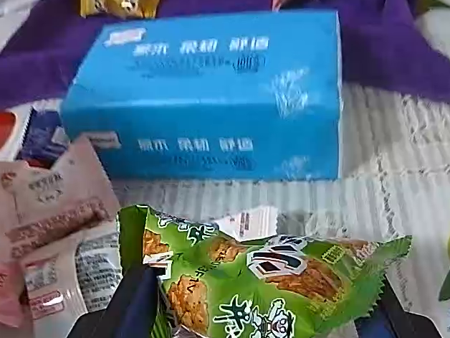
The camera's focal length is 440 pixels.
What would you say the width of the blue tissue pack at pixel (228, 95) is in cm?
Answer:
about 9.8 cm
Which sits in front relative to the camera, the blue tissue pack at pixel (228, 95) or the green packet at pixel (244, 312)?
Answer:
the green packet
